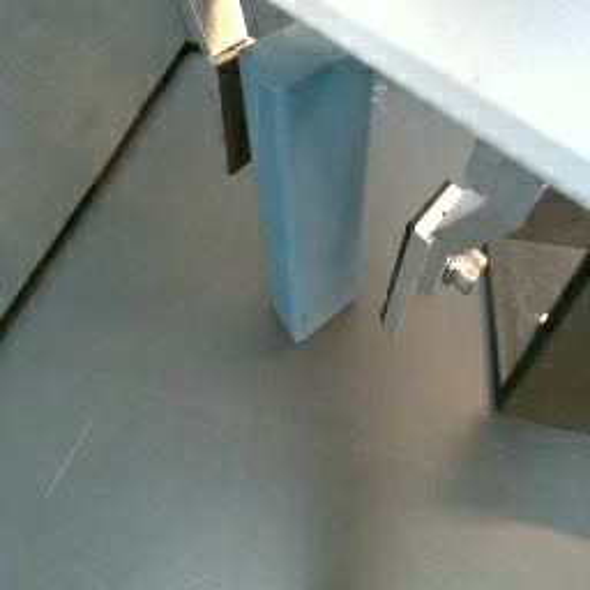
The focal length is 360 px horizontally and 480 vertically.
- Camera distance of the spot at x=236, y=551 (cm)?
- 13.9 cm
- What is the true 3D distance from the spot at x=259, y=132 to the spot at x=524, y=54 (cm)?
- 7.9 cm
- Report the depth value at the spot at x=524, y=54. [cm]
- 6.5 cm
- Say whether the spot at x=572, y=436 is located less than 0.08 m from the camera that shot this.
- no
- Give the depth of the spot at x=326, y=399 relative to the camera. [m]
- 0.166 m
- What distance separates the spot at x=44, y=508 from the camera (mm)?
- 152 mm
